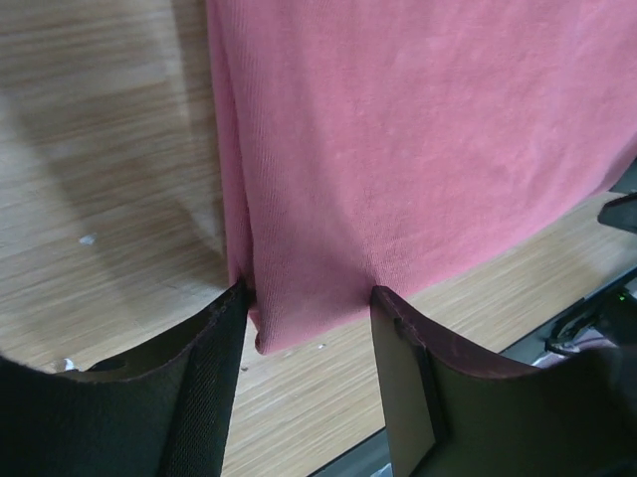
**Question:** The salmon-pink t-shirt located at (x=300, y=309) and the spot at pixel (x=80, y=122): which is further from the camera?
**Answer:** salmon-pink t-shirt located at (x=300, y=309)

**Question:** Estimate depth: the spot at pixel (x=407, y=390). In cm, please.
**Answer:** 8.9

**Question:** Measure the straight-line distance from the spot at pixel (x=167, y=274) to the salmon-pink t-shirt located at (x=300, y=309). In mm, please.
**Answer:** 49

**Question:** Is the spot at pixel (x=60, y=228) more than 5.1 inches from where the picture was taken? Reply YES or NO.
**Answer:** NO

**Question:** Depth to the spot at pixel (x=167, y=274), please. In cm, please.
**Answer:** 12.9

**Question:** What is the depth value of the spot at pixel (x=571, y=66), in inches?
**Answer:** 6.6

